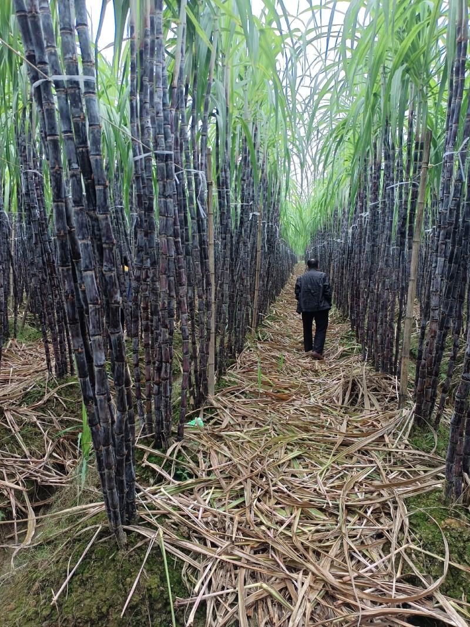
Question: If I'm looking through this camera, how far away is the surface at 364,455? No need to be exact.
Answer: From where the picture was taken, the surface at 364,455 is about 4.1 metres away.

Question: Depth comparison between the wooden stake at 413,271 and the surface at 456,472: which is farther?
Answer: Between the surface at 456,472 and the wooden stake at 413,271, the one that lies farther from the camera is the wooden stake at 413,271.

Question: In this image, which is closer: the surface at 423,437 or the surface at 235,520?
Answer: Between the surface at 423,437 and the surface at 235,520, the lens is nearest to the surface at 235,520.

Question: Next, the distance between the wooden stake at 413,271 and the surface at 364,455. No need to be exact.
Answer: The actual distance between the wooden stake at 413,271 and the surface at 364,455 is close to 1.8 metres.

